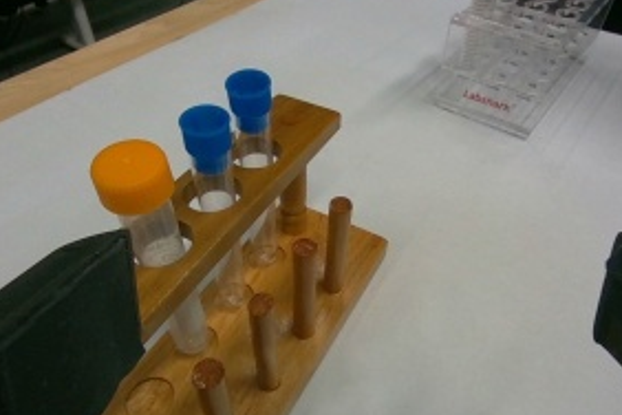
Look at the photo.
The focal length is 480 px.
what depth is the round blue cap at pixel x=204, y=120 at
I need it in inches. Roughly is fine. About 6 inches
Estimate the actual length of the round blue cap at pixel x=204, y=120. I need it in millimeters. About 22 millimeters
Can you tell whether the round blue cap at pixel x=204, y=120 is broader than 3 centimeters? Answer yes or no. No
